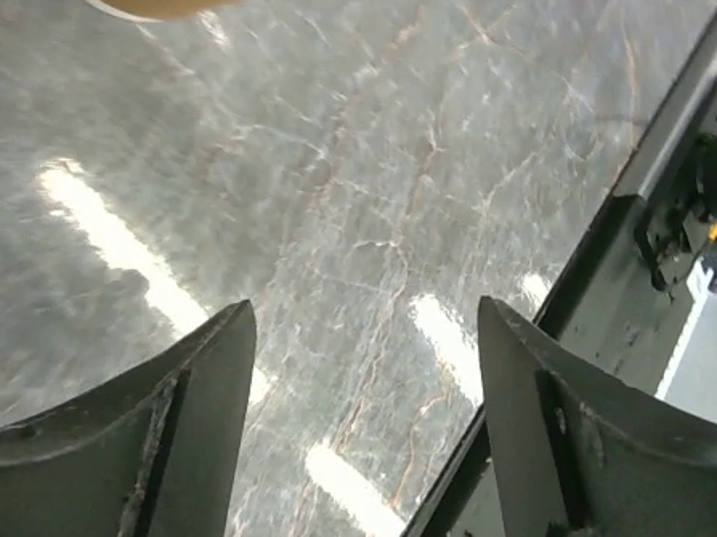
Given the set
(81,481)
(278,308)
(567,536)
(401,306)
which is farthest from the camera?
(401,306)

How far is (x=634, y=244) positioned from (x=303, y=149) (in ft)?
0.875

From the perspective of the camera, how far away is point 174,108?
21.0cm

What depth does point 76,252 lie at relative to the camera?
0.192 metres

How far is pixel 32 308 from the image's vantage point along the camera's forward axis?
185mm

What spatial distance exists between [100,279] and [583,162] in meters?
0.287

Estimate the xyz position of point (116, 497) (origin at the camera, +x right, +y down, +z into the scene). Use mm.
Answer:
(-27, 25, 71)

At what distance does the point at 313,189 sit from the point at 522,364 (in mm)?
154

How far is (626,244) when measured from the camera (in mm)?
406

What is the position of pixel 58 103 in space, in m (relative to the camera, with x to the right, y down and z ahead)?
(-0.090, -0.050, 0.187)

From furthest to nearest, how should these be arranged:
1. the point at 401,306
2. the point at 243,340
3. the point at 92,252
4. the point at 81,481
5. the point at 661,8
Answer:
the point at 661,8 > the point at 401,306 > the point at 92,252 > the point at 243,340 > the point at 81,481

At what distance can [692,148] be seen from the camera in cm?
44.8

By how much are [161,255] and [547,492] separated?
15.3 cm

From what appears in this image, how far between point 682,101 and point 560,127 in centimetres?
16.5

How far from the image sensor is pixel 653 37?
1.412 feet

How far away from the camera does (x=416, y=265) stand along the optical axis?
0.285 metres

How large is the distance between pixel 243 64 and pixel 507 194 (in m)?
0.161

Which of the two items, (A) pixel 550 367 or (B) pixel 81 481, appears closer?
(B) pixel 81 481

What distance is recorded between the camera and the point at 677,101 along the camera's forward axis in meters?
0.453

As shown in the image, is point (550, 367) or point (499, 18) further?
point (499, 18)

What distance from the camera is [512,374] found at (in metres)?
0.116

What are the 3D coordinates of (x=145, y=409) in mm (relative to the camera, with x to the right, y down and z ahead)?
(-29, 19, 86)
